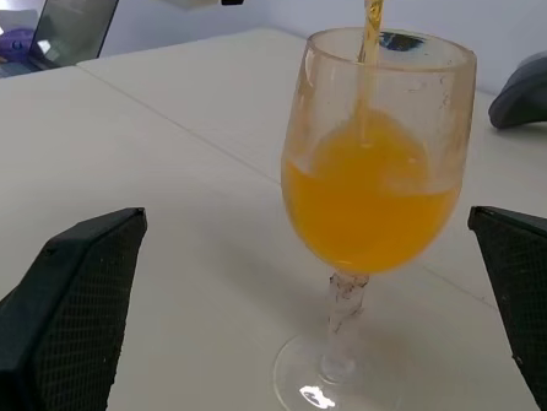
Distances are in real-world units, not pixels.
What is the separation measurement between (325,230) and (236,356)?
0.404ft

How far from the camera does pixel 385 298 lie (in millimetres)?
302

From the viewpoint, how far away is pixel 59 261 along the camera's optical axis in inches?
2.80

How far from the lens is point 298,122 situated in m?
0.168

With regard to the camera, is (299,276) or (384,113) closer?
(384,113)

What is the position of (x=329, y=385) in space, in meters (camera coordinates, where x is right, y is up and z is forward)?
(0.028, -0.090, 0.250)

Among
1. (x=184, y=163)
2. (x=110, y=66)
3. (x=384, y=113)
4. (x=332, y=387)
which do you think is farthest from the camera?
(x=110, y=66)

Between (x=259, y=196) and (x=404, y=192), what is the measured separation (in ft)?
0.815

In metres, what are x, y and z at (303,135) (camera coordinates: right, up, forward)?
(0.011, 0.024, 0.165)

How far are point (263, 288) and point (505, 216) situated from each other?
0.225 metres

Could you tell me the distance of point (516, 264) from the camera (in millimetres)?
88

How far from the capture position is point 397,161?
0.500 feet

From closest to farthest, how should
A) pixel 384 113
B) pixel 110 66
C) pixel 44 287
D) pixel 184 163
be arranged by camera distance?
pixel 44 287
pixel 384 113
pixel 184 163
pixel 110 66

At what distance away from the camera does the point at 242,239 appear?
34.9 centimetres

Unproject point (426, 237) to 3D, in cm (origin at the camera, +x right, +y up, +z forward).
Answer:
(5.4, -1.1, 17.2)

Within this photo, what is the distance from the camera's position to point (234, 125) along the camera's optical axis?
517 mm

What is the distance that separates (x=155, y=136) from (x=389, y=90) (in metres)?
0.377

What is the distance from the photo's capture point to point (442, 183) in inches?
6.45

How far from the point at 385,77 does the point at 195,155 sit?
0.332 meters

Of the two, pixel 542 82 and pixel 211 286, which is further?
pixel 542 82

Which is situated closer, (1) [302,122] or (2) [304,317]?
(1) [302,122]

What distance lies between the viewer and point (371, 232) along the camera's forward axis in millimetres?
163

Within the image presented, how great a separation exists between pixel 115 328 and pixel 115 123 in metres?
0.460
